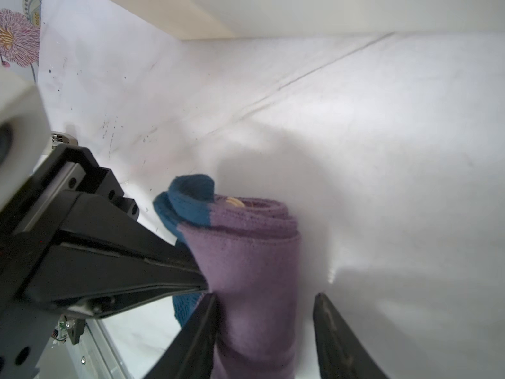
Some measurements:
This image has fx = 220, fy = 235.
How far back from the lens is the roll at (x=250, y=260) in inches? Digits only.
3.3

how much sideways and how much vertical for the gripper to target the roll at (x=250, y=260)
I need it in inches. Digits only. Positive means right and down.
[-0.2, -1.0]

